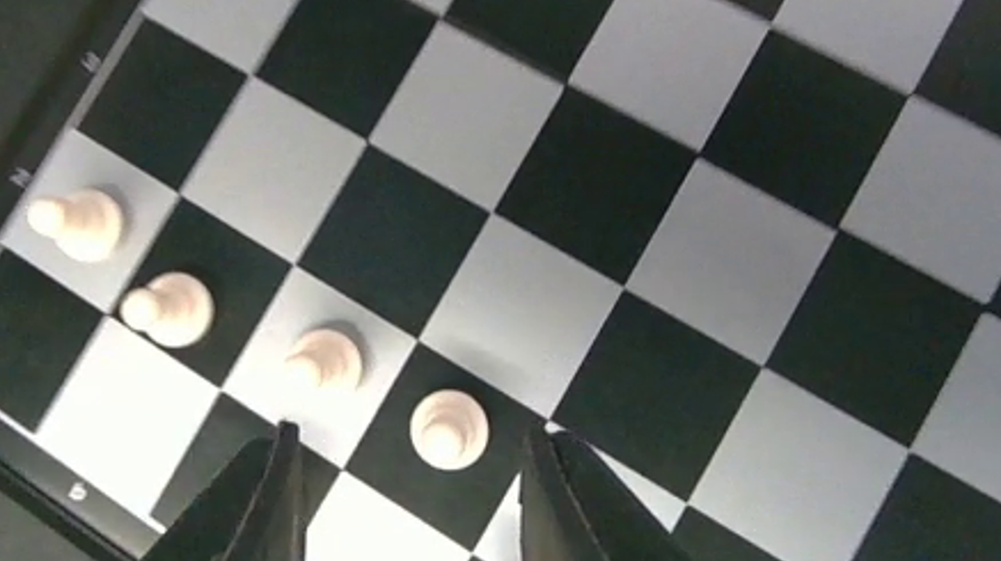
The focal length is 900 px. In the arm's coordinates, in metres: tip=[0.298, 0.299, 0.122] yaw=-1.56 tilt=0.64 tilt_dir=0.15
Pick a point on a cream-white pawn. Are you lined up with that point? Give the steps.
Cream-white pawn: at (447, 424)
Where the gripper would land, going straight down: (453, 413)
Error right in the image ≈ -0.001 m
Error up in the image ≈ -0.002 m
Image right, in the arm's axes = (cos(yaw), sin(yaw)) = (cos(-1.56), sin(-1.56)) = (0.011, -1.000)
Image up, in the arm's axes = (-sin(yaw), cos(yaw)) = (1.000, 0.011)
Move = error right × image right + error up × image up = -0.001 × (0.011, -1.000) + (-0.002) × (1.000, 0.011) = (-0.002, 0.001) m
Target = tip + move = (0.298, 0.299) + (-0.002, 0.001) = (0.296, 0.300) m
Length of the move = √((-0.002)² + 0.001²) = 0.002 m
Lined up (within 0.02 m)? 0.002 < 0.02, so yes
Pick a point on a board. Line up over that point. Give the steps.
Board: at (619, 46)
Where the gripper would land, going straight down: (453, 413)
Error right in the image ≈ 0.037 m
Error up in the image ≈ 0.077 m
Image right, in the arm's axes = (cos(yaw), sin(yaw)) = (cos(-1.56), sin(-1.56)) = (0.011, -1.000)
Image up, in the arm's axes = (-sin(yaw), cos(yaw)) = (1.000, 0.011)
Move = error right × image right + error up × image up = 0.037 × (0.011, -1.000) + 0.077 × (1.000, 0.011) = (0.077, -0.036) m
Target = tip + move = (0.298, 0.299) + (0.077, -0.036) = (0.375, 0.263) m
Length of the move = √(0.077² + (-0.036)²) = 0.085 m
Lined up already (within 0.02 m)? 0.085 ≥ 0.02, so no
